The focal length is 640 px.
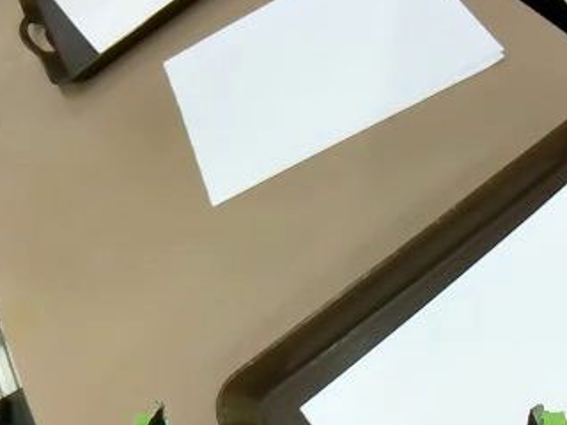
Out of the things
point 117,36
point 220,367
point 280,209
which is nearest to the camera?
point 220,367

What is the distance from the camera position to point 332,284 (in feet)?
1.64

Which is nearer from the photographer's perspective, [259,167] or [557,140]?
[557,140]

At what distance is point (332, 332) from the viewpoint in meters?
0.47

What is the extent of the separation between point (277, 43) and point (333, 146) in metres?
0.15

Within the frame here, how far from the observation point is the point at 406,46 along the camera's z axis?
58.7cm

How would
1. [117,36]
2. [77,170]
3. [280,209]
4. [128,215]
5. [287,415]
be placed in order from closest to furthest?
[287,415]
[280,209]
[128,215]
[77,170]
[117,36]

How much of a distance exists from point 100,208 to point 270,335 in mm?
238

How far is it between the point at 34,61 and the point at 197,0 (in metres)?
0.25

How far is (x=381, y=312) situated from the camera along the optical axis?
1.527 feet

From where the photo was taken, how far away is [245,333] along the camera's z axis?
506 mm

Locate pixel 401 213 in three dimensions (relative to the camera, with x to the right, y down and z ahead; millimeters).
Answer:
(94, 1, 507)

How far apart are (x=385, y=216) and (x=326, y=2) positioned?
26.9 centimetres

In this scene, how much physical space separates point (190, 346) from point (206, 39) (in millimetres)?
344

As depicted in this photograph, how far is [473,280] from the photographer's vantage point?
45.2cm

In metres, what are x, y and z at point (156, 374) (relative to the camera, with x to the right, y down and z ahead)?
(-0.107, 0.134, 0.517)

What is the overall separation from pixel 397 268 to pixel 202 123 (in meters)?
0.27

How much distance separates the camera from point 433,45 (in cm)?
57.7

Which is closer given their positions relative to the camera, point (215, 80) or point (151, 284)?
point (151, 284)

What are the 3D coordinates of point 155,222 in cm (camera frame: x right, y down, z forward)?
(-12.0, 0.9, 59.2)

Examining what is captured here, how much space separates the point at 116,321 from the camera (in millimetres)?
556

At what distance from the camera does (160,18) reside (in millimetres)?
710
